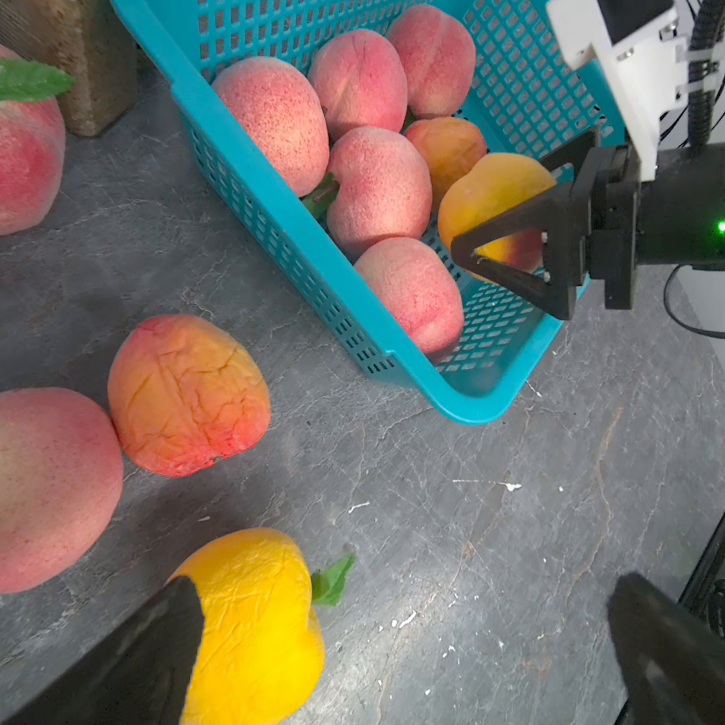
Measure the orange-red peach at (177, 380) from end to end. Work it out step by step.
Physical span ≈ 6.9 cm
Opposite edges: (150, 318), (214, 463)
Apparent span = sqrt((214 - 150)^2 + (463 - 318)^2) = 158 px
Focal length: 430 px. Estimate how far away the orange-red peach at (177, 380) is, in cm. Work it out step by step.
Depth = focal length * physical span / apparent span = 430 * 6.9 / 158 = 18.8 cm
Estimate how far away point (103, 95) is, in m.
0.238
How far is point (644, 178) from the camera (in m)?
0.211
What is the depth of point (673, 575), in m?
0.416
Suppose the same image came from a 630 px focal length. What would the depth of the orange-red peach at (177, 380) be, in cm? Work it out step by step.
Depth = focal length * physical span / apparent span = 630 * 6.9 / 158 = 27.5 cm
